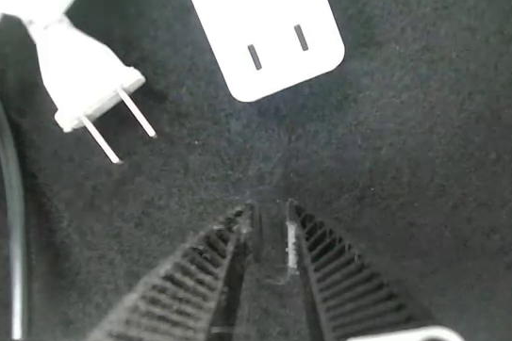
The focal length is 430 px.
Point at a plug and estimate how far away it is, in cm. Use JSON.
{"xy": [87, 79], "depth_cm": 11.1}
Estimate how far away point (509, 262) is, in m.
0.14
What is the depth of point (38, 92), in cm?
12.3
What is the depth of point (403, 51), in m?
0.12
